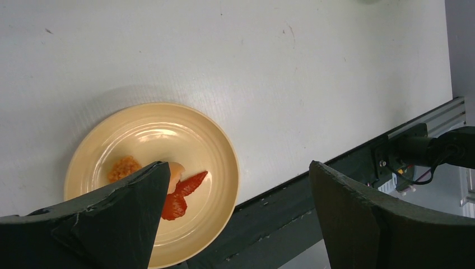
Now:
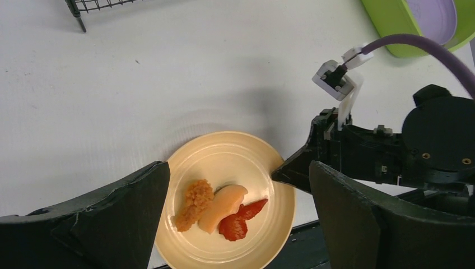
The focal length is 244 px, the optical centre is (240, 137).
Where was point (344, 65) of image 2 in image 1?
moved
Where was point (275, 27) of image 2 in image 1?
out of view
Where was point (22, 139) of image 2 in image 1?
out of view
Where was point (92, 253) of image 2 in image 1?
on the gripper
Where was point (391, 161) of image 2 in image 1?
moved
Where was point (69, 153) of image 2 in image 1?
out of view
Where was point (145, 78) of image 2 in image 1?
[66, 53]
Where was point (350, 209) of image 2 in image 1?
on the gripper
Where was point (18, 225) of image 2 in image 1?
on the gripper
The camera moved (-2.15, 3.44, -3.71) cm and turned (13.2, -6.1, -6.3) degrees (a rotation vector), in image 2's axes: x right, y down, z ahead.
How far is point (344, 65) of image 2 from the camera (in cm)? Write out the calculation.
In image 1: it moved, so can't triangulate
Depth by eye ≈ 25.0 cm
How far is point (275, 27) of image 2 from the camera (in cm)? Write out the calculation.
In image 1: out of view, so can't triangulate
Depth by eye ≈ 41.2 cm
